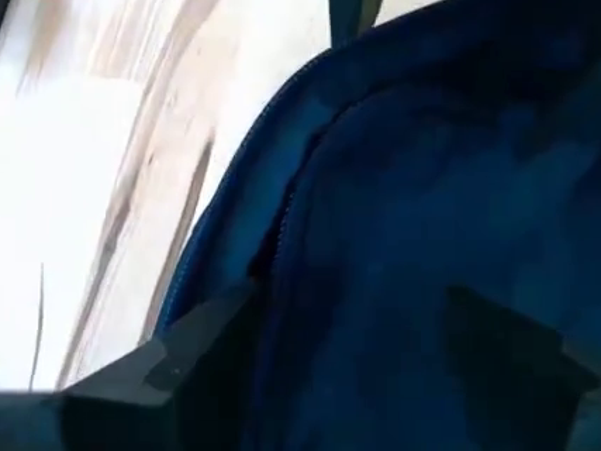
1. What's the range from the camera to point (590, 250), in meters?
0.163 m
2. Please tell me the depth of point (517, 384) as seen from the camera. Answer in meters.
0.072 m
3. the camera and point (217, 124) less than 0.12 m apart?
Nope
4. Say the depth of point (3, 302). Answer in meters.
0.222 m
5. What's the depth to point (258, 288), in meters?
0.102 m
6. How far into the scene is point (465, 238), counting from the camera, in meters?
0.162 m
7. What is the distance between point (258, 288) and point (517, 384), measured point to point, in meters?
0.054 m
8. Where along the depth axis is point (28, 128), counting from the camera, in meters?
0.235 m
